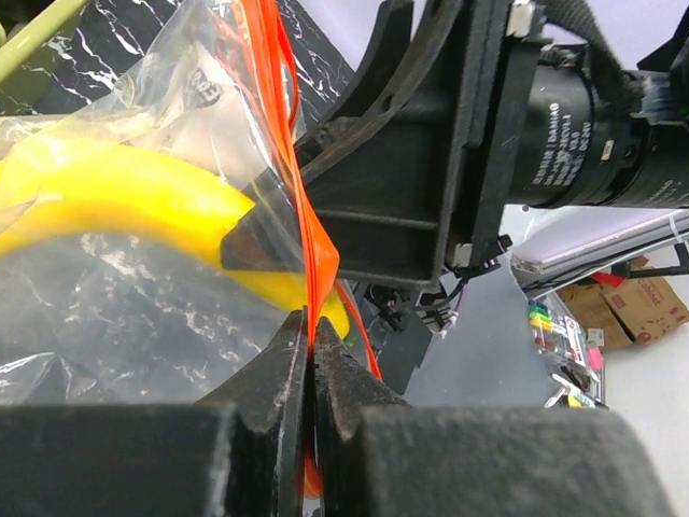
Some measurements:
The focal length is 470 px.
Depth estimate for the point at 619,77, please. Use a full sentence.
The camera sees the point at 619,77 at a depth of 0.171 metres.
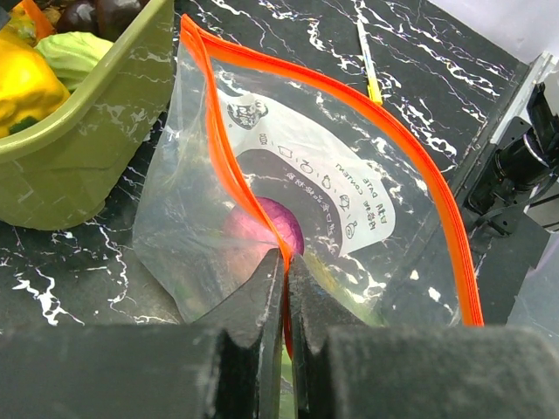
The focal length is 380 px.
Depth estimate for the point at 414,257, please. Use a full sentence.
The camera sees the point at 414,257 at a depth of 0.429 metres.
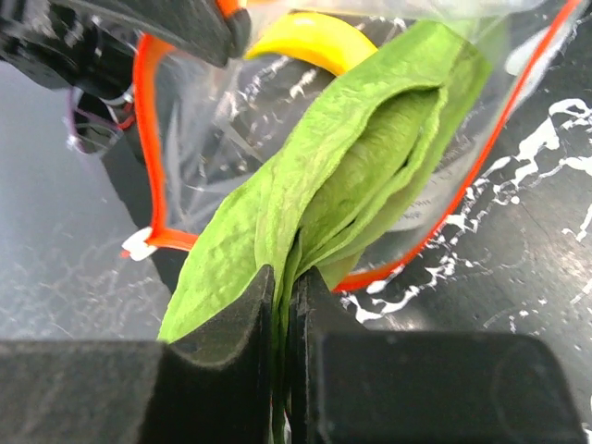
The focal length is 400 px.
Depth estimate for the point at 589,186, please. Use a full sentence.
The camera sees the point at 589,186 at a depth of 0.241 metres.
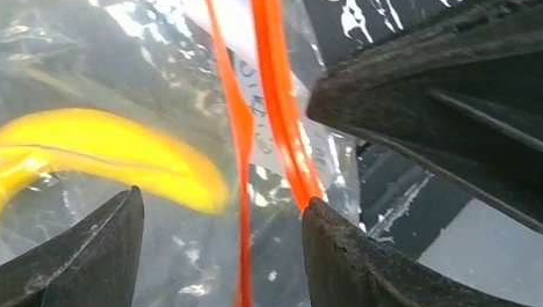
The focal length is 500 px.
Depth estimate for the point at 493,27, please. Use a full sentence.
The camera sees the point at 493,27 at a depth of 0.128 metres.
